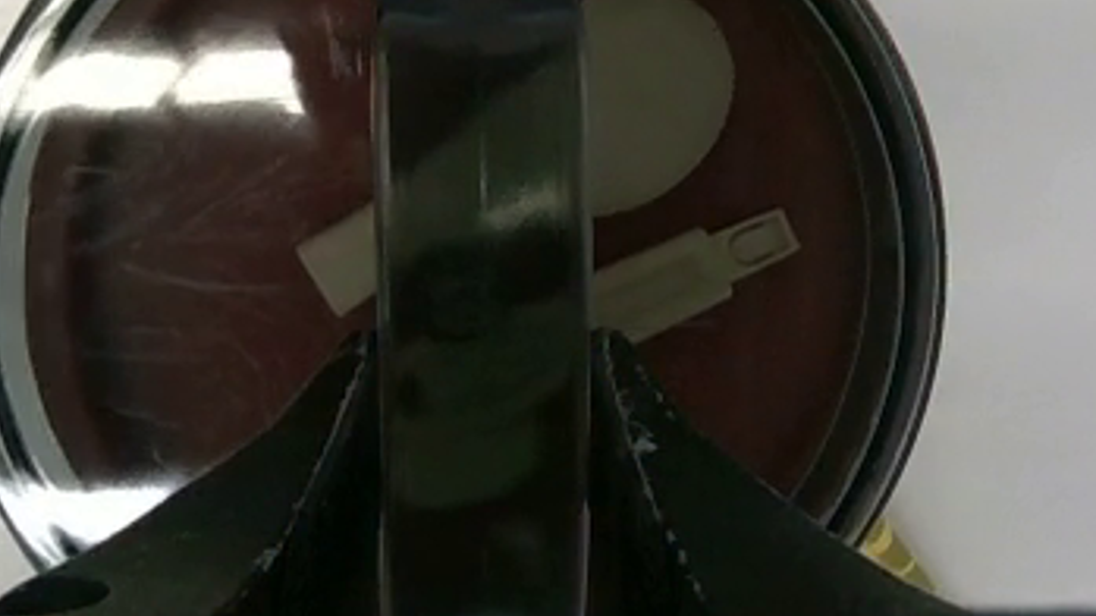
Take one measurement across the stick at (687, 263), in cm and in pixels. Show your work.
Physical size ≈ 1.3 cm
Opposite edges: (675, 236), (707, 308)
Apparent size = sqrt((707 - 675)^2 + (308 - 236)^2) = 79 px
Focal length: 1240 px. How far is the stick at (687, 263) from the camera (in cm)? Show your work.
Depth = focal length * physical size / apparent size = 1240 * 1.3 / 79 = 20.4 cm
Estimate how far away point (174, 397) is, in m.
0.183
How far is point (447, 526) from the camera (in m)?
0.138
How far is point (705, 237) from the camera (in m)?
0.200
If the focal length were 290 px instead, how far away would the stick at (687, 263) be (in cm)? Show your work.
Depth = focal length * physical size / apparent size = 290 * 1.3 / 79 = 4.8 cm
